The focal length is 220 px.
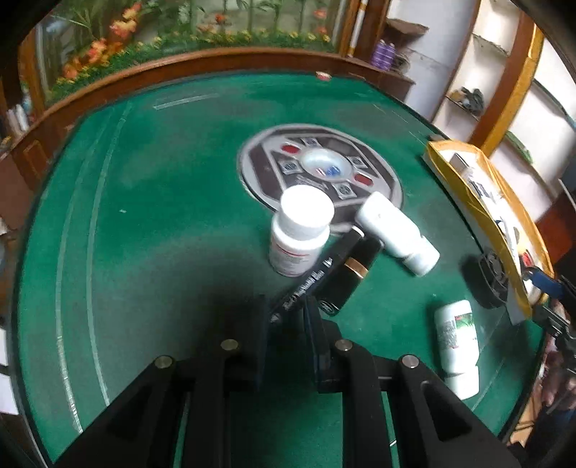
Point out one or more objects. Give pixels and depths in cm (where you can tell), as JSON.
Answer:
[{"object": "green table", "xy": [162, 252], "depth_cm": 13.9}, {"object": "upright white bottle", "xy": [300, 230], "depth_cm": 10.7}, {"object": "gold band", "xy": [354, 268]}, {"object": "black marker pen", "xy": [317, 273], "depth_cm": 13.8}]

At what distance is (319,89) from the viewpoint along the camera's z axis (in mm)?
370

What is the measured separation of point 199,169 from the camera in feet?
0.617

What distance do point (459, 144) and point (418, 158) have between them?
0.311 ft

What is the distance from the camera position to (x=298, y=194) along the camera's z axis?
4.32 inches

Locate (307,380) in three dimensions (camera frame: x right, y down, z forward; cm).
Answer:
(1.3, 7.8, 11.0)

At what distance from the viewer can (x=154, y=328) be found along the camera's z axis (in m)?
0.111

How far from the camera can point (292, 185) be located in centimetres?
19.2

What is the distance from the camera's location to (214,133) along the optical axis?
0.743ft

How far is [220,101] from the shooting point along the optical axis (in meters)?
0.281

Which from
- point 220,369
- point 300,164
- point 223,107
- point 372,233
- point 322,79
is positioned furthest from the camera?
point 322,79

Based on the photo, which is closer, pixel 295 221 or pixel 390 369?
pixel 390 369

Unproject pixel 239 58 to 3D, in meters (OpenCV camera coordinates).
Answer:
(-0.209, -0.835, 0.731)

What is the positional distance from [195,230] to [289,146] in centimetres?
13.9

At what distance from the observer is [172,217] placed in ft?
0.511

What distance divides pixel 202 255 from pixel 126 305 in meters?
0.064

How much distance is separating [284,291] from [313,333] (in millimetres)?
54

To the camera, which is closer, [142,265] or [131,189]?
[142,265]
